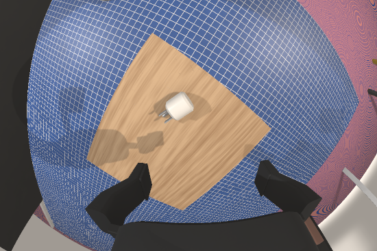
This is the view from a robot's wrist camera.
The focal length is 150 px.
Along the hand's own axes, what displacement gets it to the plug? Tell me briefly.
I'd say 1.1in to the left, 1.2in up and 3.6in forward.
